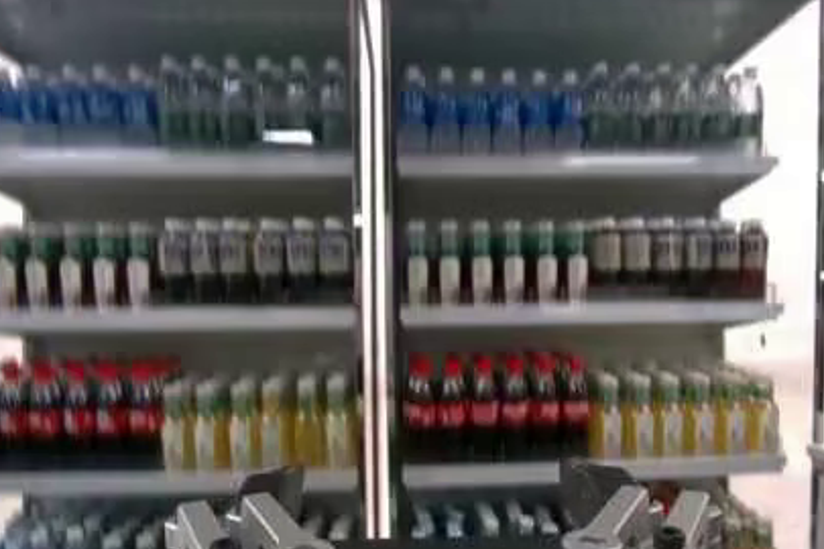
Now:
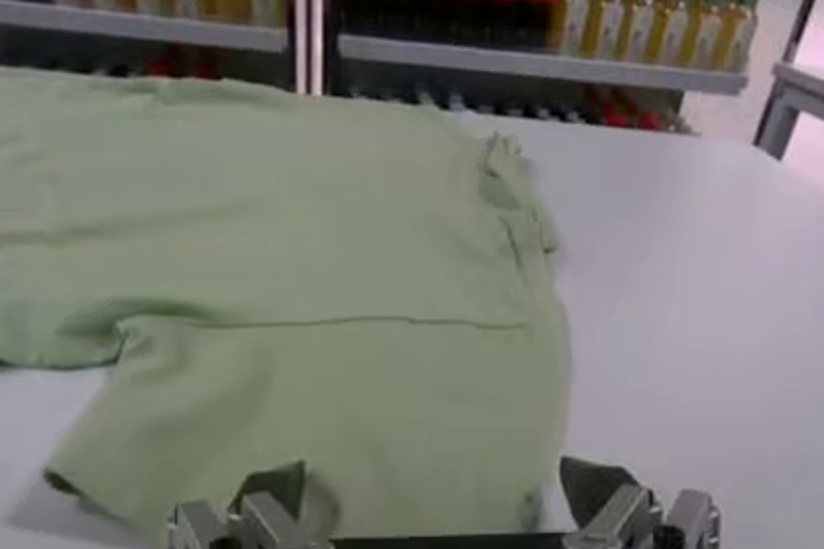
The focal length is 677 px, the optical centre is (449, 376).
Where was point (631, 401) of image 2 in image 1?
out of view
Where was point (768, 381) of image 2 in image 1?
out of view
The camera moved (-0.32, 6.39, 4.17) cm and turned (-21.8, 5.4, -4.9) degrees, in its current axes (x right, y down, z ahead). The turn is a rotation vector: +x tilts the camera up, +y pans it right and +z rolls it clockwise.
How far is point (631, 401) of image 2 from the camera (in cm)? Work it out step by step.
Match in image 1: out of view, so can't triangulate
Depth by eye ≈ 28.6 cm
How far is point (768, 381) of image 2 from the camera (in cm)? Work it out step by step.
Match in image 1: out of view, so can't triangulate
Depth by eye ≈ 32.1 cm
